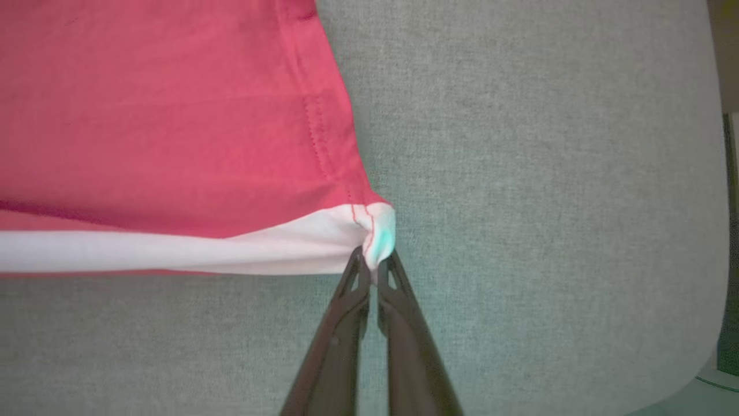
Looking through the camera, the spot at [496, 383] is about 15 centimeters away.
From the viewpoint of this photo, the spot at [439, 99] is 14 centimeters away.
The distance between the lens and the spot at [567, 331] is 15 centimeters.
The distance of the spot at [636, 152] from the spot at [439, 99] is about 12 centimeters.
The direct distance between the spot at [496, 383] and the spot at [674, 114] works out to 19 centimeters.
